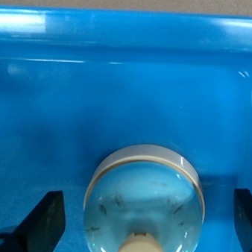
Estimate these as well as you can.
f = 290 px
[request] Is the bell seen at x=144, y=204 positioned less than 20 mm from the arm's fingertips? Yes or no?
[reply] No.
